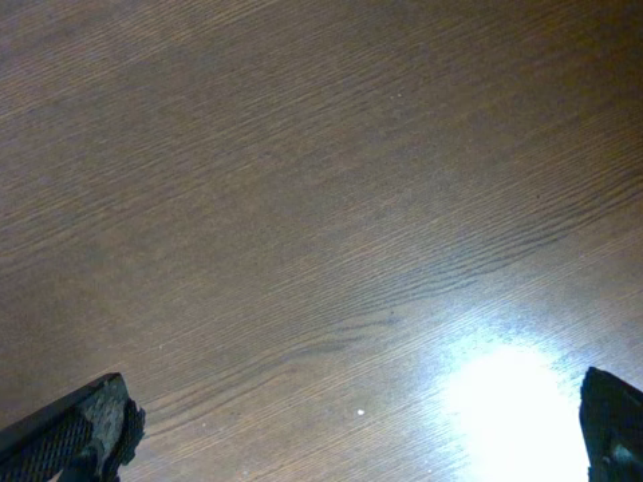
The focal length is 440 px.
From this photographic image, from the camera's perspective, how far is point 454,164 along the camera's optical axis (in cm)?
36.2

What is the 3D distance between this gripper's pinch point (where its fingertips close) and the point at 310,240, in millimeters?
267

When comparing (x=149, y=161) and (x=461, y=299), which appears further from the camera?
(x=461, y=299)

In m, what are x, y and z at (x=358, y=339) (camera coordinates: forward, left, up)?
(0.369, -0.032, -0.084)

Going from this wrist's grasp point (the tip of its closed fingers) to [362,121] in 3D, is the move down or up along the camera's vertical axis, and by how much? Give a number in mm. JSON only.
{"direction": "up", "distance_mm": 132}

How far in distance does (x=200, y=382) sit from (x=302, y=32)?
0.29 m

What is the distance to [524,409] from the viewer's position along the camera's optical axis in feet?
1.27

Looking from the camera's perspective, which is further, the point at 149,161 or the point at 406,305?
the point at 406,305

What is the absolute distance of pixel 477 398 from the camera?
38.3 centimetres

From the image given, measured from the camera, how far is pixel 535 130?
365 mm

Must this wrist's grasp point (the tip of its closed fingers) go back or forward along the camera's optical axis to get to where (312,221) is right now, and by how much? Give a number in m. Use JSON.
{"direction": "forward", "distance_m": 0.263}

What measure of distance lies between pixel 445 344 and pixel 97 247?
29.8 centimetres

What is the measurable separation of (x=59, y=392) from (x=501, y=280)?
378 mm

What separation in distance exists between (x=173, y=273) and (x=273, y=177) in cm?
11.2

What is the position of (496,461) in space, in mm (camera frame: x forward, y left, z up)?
(390, -160, -202)

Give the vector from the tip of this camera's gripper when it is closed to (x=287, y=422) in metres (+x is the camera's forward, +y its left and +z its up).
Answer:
(0.276, 0.032, -0.120)

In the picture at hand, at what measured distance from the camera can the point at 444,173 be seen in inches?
14.27

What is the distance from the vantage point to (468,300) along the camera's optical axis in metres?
0.37

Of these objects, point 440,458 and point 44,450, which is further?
point 440,458

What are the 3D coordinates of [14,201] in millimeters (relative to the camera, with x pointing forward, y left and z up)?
(340, 235, 30)

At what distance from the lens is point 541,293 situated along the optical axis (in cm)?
37.8

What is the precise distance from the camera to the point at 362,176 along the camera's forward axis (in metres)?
0.36

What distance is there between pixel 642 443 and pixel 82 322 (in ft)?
1.22

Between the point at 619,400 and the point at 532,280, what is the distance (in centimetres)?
32.8

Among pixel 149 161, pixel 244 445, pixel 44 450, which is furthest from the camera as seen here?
pixel 244 445

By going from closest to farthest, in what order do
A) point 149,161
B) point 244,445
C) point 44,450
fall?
point 44,450, point 149,161, point 244,445

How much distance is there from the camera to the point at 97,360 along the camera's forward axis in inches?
13.95
